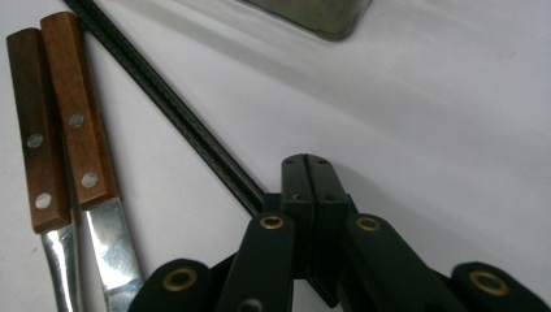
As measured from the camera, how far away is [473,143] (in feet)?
0.367

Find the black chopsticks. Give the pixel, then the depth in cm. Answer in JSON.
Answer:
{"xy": [169, 107], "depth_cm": 12.7}

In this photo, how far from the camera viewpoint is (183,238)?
0.354ft

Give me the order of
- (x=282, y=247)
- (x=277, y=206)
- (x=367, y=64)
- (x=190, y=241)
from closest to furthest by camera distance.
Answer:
(x=282, y=247) < (x=277, y=206) < (x=190, y=241) < (x=367, y=64)

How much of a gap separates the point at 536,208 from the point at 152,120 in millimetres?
155

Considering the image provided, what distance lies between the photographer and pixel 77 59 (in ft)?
0.413

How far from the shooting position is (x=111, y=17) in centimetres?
14.5

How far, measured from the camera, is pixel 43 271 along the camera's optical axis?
107 mm

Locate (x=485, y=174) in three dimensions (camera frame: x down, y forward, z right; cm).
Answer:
(0.7, 10.7, 8.1)

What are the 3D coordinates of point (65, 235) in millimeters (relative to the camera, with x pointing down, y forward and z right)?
(30, 106, -80)

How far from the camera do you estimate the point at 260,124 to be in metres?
0.123

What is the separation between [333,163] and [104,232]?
0.304ft

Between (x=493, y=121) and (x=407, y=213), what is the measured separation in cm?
5.4

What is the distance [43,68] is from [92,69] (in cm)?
1.9

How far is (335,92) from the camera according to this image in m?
0.125

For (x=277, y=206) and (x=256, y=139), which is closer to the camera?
(x=277, y=206)

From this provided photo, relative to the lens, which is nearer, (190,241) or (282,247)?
(282,247)

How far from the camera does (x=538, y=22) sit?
0.130m
